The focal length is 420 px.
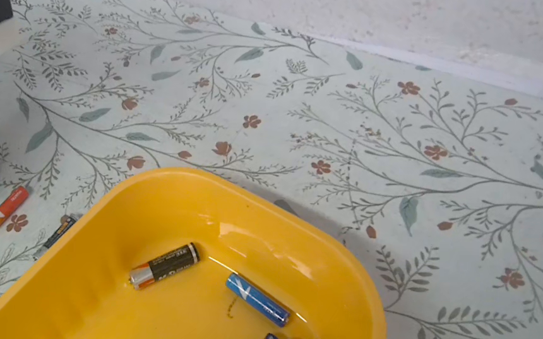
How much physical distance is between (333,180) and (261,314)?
126 mm

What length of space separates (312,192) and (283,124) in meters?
0.076

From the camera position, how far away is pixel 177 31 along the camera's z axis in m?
0.482

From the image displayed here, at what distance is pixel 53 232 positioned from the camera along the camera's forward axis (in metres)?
0.296

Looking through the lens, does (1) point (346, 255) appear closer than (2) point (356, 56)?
Yes

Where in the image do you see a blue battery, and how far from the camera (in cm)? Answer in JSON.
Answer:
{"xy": [257, 300], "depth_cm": 26.8}

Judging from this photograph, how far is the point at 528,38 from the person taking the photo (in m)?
0.458

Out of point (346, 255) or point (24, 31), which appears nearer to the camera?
point (346, 255)

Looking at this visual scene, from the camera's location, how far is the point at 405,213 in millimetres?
341

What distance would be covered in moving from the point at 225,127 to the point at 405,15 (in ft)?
0.721

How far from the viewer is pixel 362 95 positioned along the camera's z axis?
16.81 inches

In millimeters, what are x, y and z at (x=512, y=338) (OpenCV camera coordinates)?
(138, 95, 285)

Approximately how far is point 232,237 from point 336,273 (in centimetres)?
7.2

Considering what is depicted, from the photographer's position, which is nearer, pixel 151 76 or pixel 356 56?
pixel 151 76

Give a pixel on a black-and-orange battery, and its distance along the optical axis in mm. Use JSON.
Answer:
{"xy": [164, 264], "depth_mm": 274}

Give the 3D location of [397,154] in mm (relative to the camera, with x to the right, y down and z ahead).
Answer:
(96, -9, 380)

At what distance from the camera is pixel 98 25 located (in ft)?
1.584

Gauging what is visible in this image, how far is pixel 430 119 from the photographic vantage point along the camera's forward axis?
0.411 meters

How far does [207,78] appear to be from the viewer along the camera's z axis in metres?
0.433
